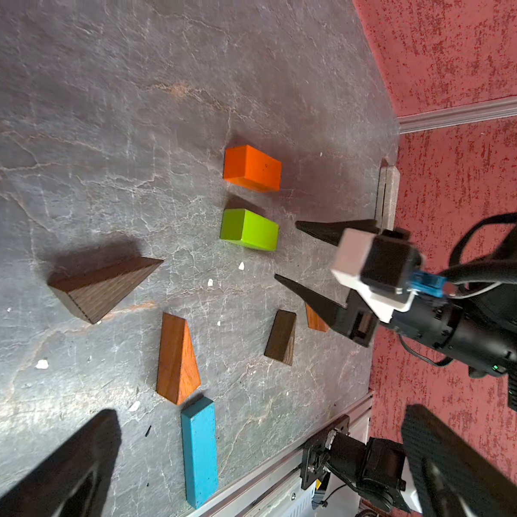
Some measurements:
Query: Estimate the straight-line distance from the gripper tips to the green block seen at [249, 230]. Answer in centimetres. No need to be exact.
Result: Roughly 20 cm.
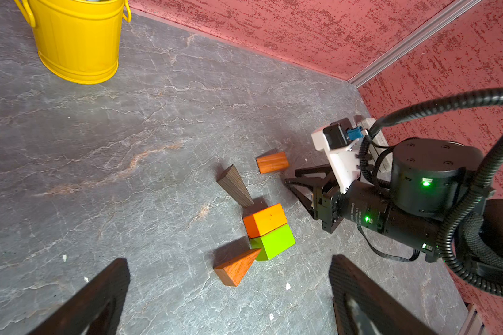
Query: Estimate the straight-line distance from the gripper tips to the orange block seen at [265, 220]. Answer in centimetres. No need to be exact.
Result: Roughly 22 cm.
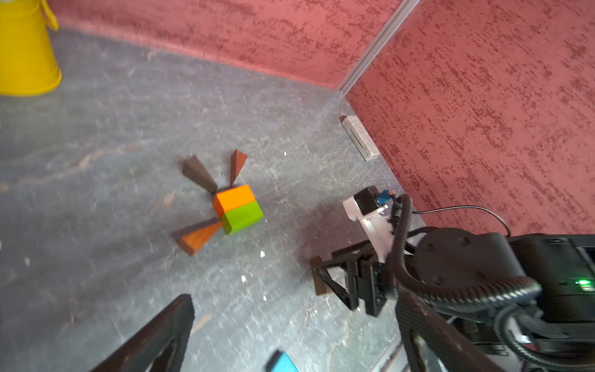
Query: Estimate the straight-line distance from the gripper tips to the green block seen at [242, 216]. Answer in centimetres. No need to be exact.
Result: Roughly 26 cm.
